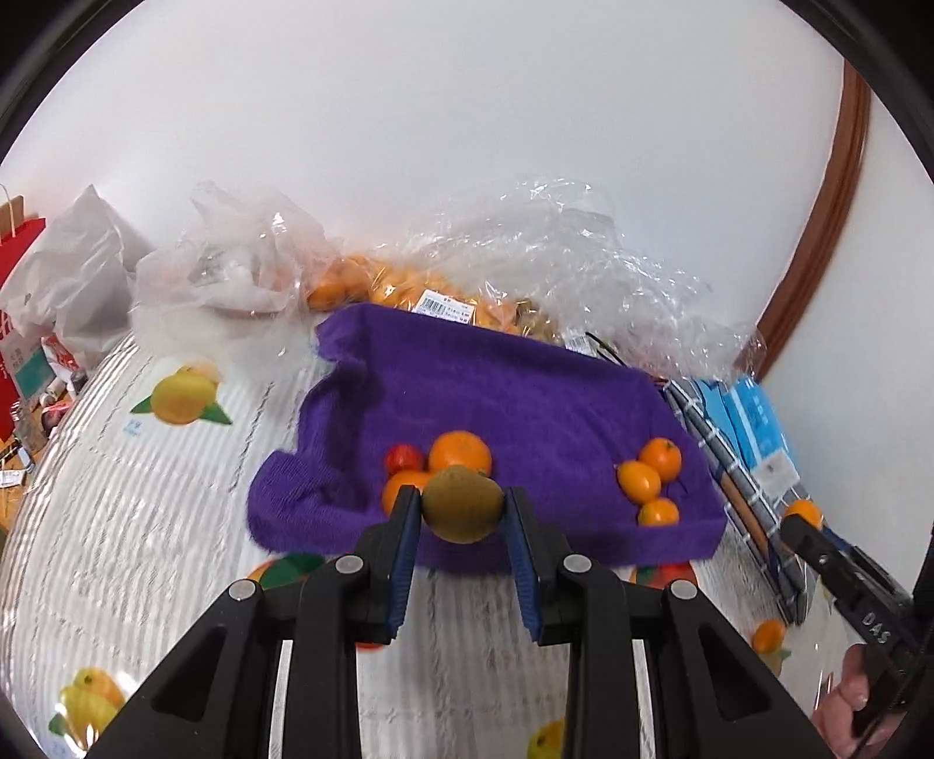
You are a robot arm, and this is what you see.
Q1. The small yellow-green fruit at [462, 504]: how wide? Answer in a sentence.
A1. It measures about 1.0 in.

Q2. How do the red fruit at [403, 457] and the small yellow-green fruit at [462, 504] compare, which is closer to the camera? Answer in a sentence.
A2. That's the small yellow-green fruit.

